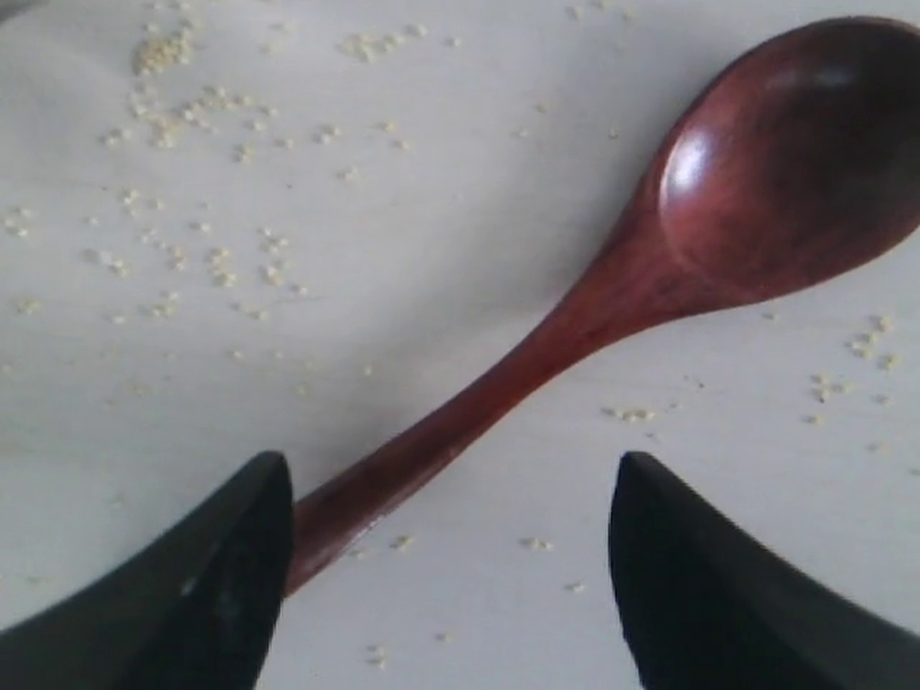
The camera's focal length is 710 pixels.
Input: Must the end effector translate rightward to align with the spoon at 781,183?
Output: Yes
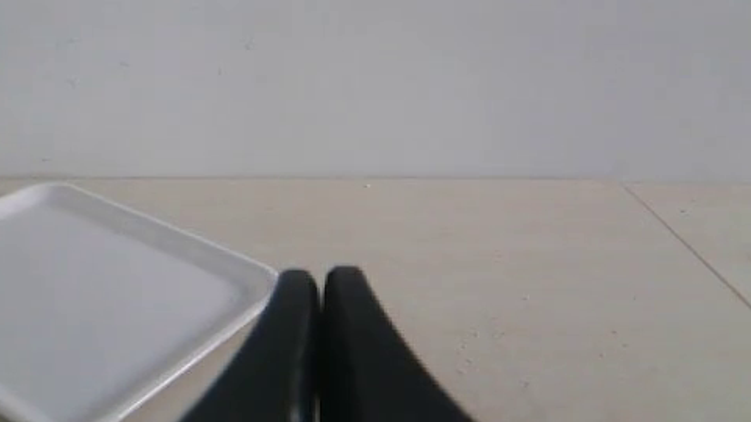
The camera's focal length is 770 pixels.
Input: Must the end effector translate rightward to align with the white tray at 64,305?
Output: No
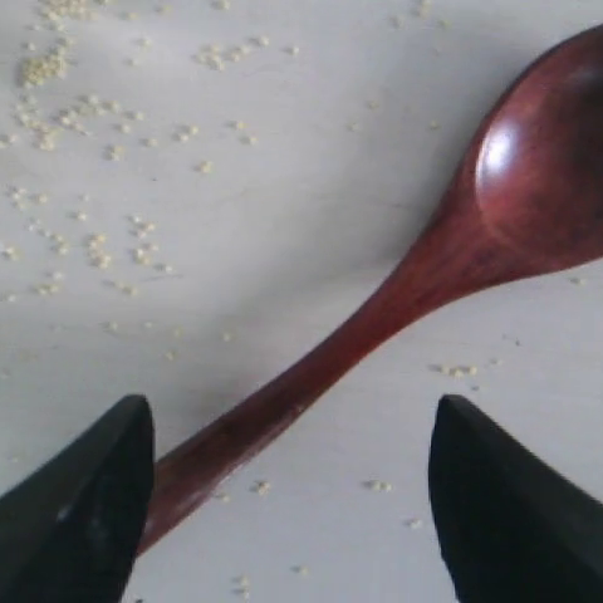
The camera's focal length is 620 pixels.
Input: Must the end effector translate rightward to align with the spoon at 579,166?
Output: Yes
